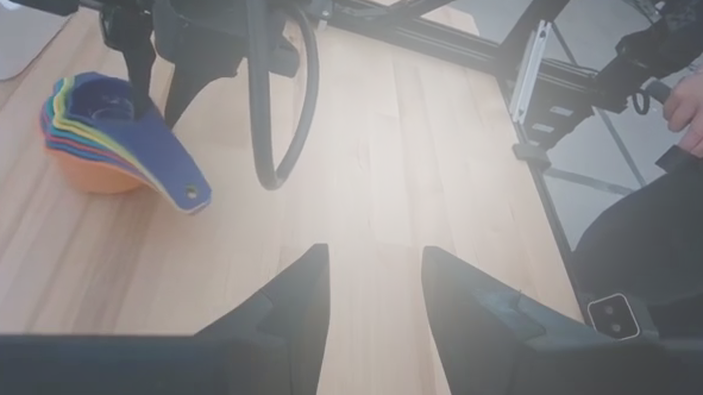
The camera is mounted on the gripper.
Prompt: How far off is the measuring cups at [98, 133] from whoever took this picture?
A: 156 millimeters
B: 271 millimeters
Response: B

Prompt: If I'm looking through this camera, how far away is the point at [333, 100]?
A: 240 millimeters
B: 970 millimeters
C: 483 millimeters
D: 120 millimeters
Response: C

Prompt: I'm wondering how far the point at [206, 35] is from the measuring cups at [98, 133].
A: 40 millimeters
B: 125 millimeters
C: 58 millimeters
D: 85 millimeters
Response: B

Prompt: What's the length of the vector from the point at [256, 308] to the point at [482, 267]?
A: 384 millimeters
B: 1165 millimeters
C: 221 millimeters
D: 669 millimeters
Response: A

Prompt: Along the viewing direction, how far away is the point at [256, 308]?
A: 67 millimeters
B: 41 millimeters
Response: A

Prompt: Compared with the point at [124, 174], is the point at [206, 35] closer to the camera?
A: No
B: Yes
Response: B

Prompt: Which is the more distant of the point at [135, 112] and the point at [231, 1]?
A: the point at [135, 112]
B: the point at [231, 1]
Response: A

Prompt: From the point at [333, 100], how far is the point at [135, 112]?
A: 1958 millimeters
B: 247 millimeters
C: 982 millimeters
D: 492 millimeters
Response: B

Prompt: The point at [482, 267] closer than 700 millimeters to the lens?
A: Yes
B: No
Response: A

